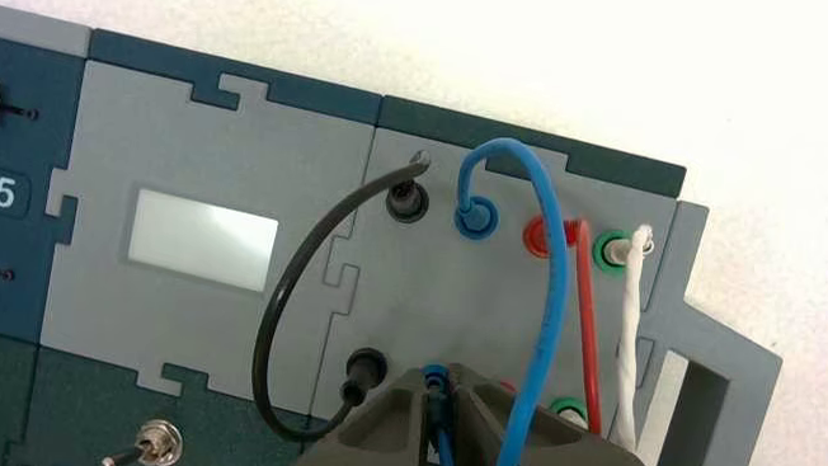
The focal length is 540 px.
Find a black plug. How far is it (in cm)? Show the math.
Position in the image: (366, 366)
Edge pixels: (349, 403), (375, 351)
Apparent span = sqrt((375 - 349)**2 + (403 - 351)**2) = 58 px
Real span ~ 1.9 cm
Distance from the camera = focal length * real span / apparent span = 540 * 1.9 / 58 = 17.7 cm
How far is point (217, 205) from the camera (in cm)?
17.8
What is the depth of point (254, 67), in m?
0.17
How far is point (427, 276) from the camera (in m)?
0.18
